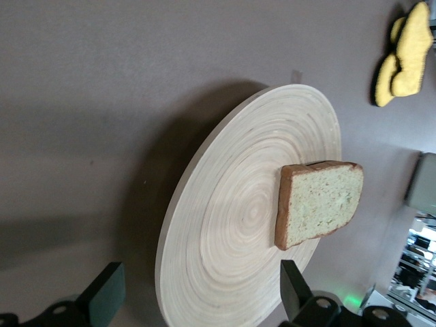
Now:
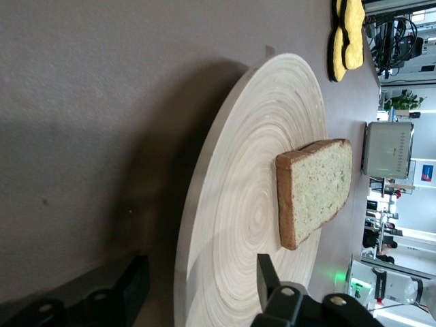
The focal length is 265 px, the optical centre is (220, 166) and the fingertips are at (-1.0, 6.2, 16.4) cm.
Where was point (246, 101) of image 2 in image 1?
[249, 118]
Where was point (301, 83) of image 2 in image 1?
[314, 108]
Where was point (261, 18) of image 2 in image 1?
[291, 46]
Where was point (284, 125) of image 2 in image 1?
[294, 141]
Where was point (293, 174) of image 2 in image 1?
[294, 185]
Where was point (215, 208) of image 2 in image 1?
[209, 194]
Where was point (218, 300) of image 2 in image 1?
[199, 265]
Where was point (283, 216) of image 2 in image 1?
[279, 219]
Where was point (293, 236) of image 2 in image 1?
[284, 238]
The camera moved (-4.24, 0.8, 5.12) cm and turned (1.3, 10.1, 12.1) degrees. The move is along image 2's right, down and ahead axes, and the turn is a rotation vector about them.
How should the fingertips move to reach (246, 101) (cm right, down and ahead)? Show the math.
Match in image 1: (249, 118)
Lens distortion: small
Corrected for the turn = (249, 118) rotated by (-1.3, -10.1, -12.1) degrees = (192, 124)
Shift in x = 192 - 246 = -54 px
Pixels from centre = 192 - 220 = -28 px
Depth = (focal length * move right - pixels from centre * move ahead) / shift = (265 * (-4.24) - (-28) * 5.12) / (-54) = (-1123.6 - (-143.36)) / (-54) = -980.24 / (-54) = 18.2 cm
Right of the camera = (x - centre x) * depth / focal length = (246 - 220) * 18.2 / 265 = 1.8 cm
Down from the camera = (y - centre y) * depth / focal length = (101 - 166) * 18.2 / 265 = -4.5 cm
From the fingertips = (right, down, depth) - fingertips = (1.8, -4.5, 18.2) - (-1.0, 6.2, 16.4) = (2.8, -10.7, 1.8) cm
Between the fingers? no
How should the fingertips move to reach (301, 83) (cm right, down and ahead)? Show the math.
Match in image 1: (314, 108)
Lens distortion: small
Corrected for the turn = (314, 108) rotated by (-1.3, -10.1, -12.1) degrees = (251, 104)
Shift in x = 251 - 301 = -50 px
Pixels from centre = 251 - 220 = 31 px
Depth = (focal length * move right - pixels from centre * move ahead) / shift = (265 * (-4.24) - 31 * 5.12) / (-50) = (-1123.6 - 158.72) / (-50) = -1282.32 / (-50) = 25.6 cm
Right of the camera = (x - centre x) * depth / focal length = (301 - 220) * 25.6 / 265 = 7.8 cm
Down from the camera = (y - centre y) * depth / focal length = (83 - 166) * 25.6 / 265 = -8.0 cm
From the fingertips = (right, down, depth) - fingertips = (7.8, -8.0, 25.6) - (-1.0, 6.2, 16.4) = (8.8, -14.2, 9.2) cm
Between the fingers? no
